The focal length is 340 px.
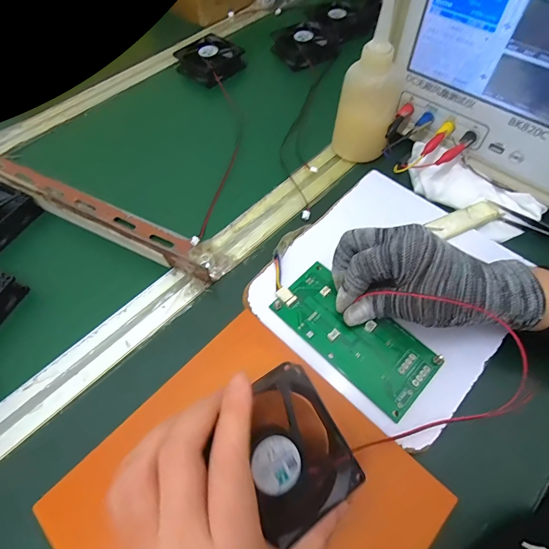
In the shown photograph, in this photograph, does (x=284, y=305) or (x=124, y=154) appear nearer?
(x=284, y=305)

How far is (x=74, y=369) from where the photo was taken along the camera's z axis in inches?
11.83

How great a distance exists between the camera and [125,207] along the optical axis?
0.548 meters

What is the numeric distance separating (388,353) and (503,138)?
0.822 ft

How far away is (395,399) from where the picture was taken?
262 millimetres

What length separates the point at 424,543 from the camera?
0.710 feet

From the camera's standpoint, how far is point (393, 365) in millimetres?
275

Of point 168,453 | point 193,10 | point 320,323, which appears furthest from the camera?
point 193,10

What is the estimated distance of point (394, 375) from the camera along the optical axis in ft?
0.889

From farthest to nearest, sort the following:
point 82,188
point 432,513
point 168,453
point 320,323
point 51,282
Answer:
1. point 82,188
2. point 51,282
3. point 320,323
4. point 432,513
5. point 168,453

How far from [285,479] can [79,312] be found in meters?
0.354

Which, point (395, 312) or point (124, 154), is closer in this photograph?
point (395, 312)

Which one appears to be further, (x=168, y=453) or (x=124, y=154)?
(x=124, y=154)

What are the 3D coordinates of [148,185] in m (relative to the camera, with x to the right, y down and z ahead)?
(-0.205, -0.145, 0.562)

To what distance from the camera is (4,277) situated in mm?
325

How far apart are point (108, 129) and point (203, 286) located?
13.58 inches

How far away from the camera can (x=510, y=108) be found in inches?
12.75

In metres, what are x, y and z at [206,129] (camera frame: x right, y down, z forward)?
(-0.112, -0.239, 0.567)

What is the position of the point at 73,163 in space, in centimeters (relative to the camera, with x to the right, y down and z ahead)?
(-29.0, -16.0, 49.7)

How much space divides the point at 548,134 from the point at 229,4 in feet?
1.777

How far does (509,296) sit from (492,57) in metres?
0.222

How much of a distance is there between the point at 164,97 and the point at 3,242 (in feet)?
1.042

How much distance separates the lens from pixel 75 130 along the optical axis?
0.495m
